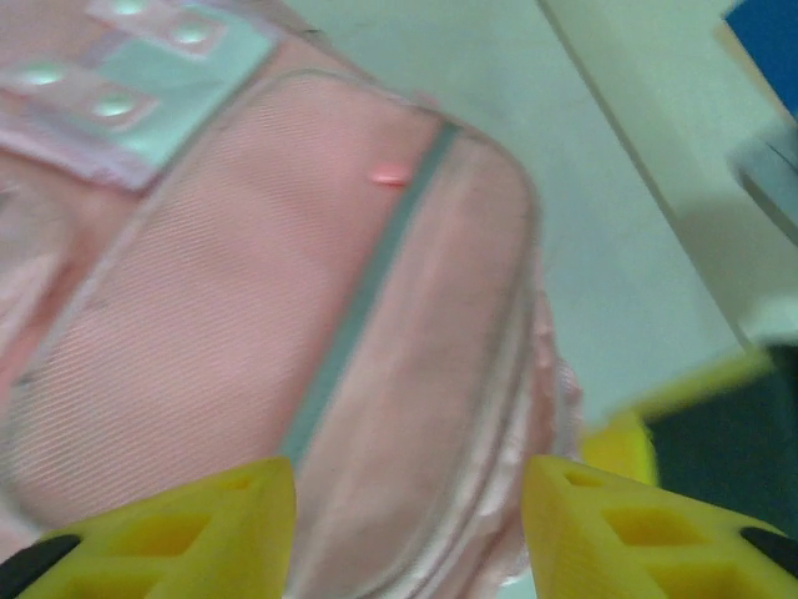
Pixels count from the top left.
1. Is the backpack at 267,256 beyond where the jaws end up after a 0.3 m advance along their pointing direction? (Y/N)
N
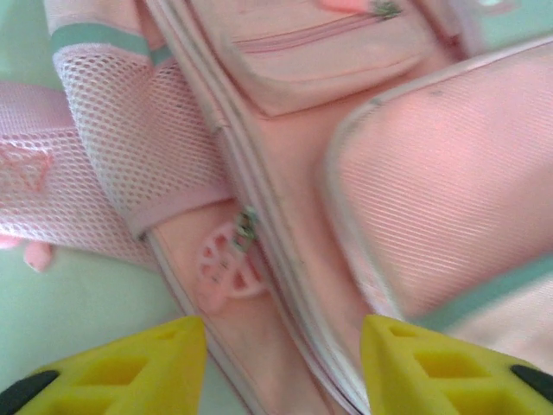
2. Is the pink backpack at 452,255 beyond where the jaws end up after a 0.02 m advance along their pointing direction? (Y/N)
Y
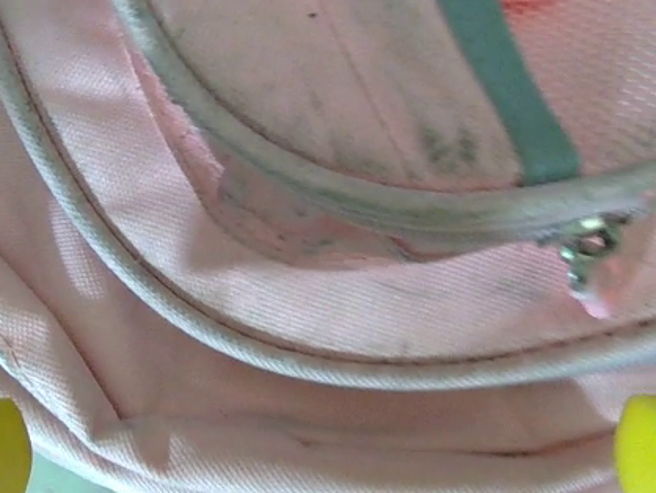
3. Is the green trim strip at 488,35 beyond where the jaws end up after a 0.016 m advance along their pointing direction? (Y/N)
Y
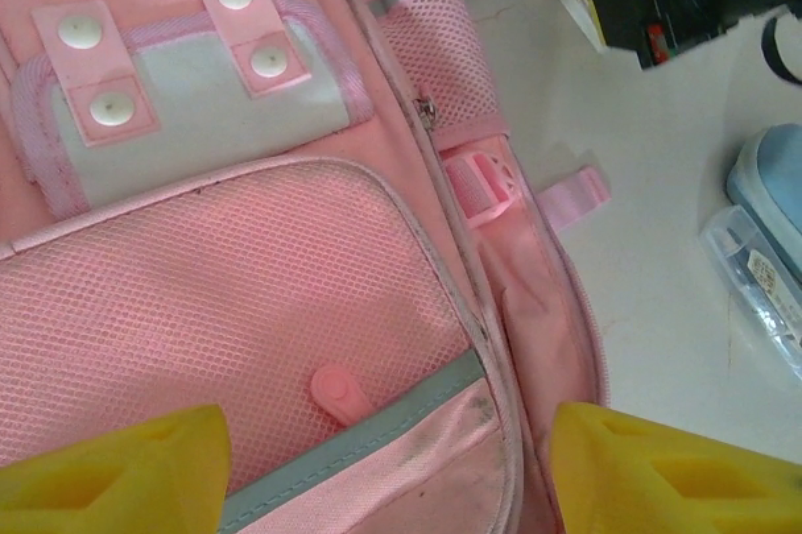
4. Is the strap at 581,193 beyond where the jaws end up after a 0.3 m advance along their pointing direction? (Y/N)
N
